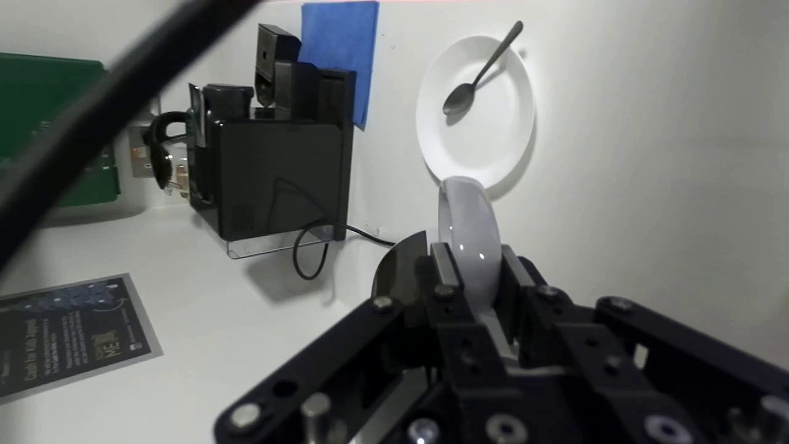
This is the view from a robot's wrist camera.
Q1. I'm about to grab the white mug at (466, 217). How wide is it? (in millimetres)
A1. About 19mm.

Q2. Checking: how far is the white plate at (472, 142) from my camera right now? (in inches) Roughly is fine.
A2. I'd say 21in.

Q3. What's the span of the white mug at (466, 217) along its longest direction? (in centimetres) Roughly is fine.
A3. I'd say 6cm.

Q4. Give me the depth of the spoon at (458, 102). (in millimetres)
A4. Depth: 533mm.

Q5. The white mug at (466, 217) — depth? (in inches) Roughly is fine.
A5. Maybe 6in.

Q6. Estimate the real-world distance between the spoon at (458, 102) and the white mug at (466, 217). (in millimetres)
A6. That's roughly 402mm.

